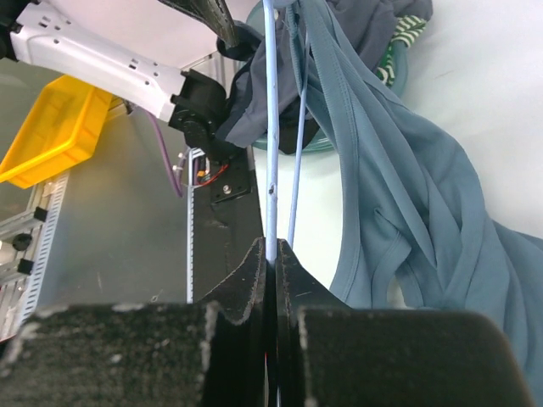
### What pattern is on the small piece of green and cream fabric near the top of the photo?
Stripes

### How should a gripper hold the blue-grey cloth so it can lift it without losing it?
Pinch a fold firmly and lift slowly

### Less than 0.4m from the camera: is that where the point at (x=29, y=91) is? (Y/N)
N

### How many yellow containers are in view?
One

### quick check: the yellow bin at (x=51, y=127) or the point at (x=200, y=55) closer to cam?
the point at (x=200, y=55)

